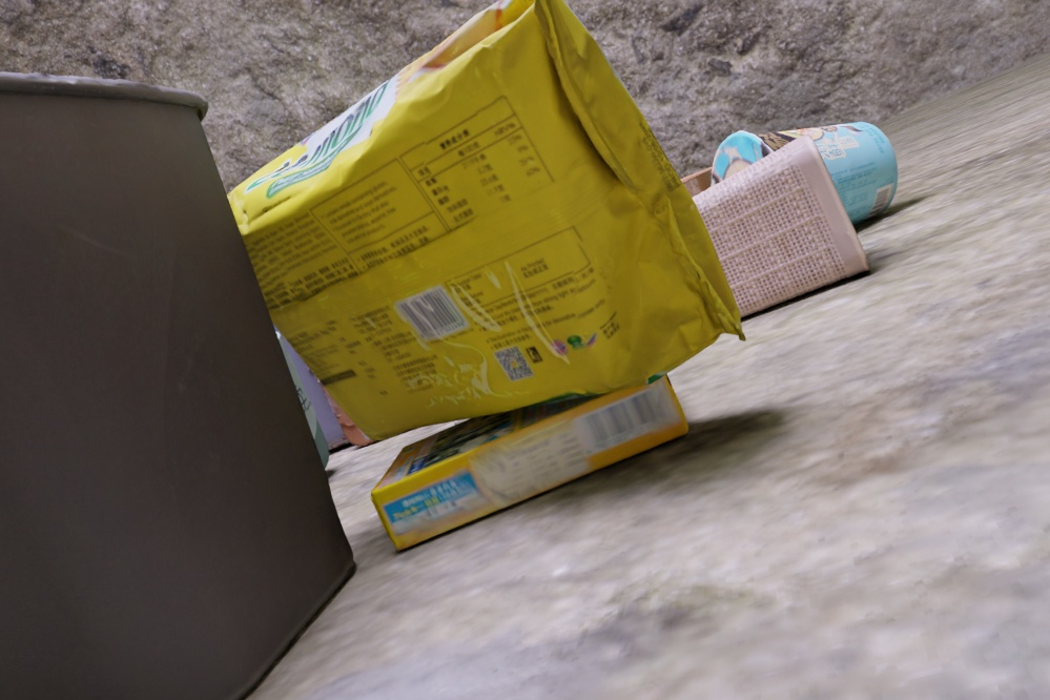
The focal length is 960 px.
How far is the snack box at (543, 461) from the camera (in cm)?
45.2
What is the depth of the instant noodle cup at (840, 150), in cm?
79.3
